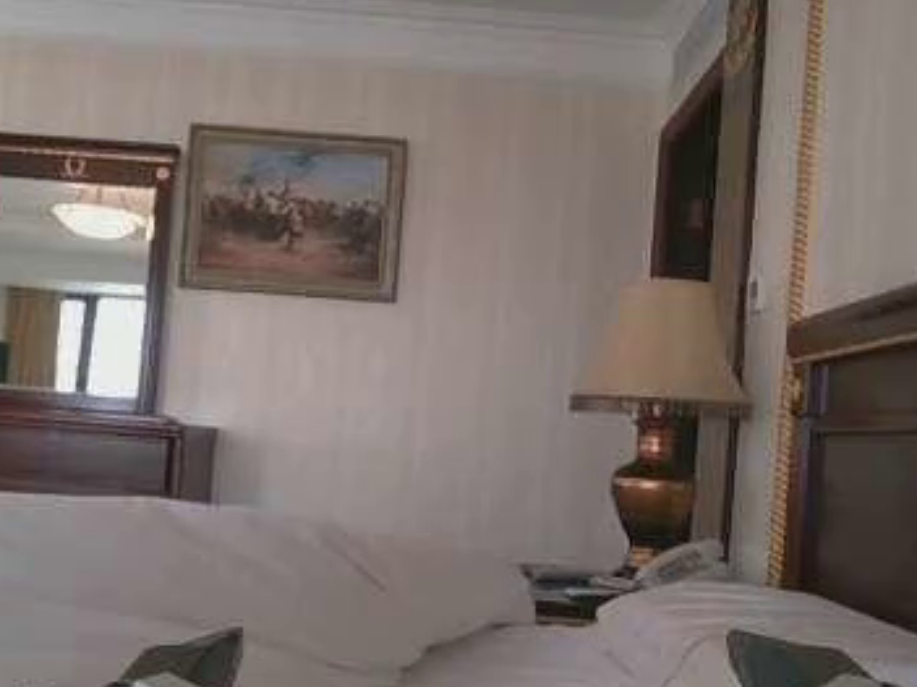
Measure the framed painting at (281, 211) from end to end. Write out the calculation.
Physical size: about 78.5 cm
Opposite edges: (188, 205), (401, 221)
Size in pixels = sqrt((401 - 188)^2 + (221 - 205)^2) = 214 px
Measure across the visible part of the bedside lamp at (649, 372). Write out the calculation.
Physical size: about 55.0 cm
Opposite edges: (622, 290), (693, 506)
Size in pixels = sqrt((693 - 622)^2 + (506 - 290)^2) = 227 px
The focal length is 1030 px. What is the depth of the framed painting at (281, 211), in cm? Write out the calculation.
Distance from the camera = focal length * physical size / size in pixels = 1030 * 78.5 / 214 = 377.8 cm
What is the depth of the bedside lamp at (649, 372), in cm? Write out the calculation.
Distance from the camera = focal length * physical size / size in pixels = 1030 * 55.0 / 227 = 249.6 cm
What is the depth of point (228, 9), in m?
3.768
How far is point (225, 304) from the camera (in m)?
3.753
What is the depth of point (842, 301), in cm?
195.6
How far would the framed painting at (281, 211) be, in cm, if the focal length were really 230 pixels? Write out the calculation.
Distance from the camera = focal length * physical size / size in pixels = 230 * 78.5 / 214 = 84.4 cm
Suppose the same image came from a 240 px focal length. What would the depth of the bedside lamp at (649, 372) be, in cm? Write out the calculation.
Distance from the camera = focal length * physical size / size in pixels = 240 * 55.0 / 227 = 58.1 cm
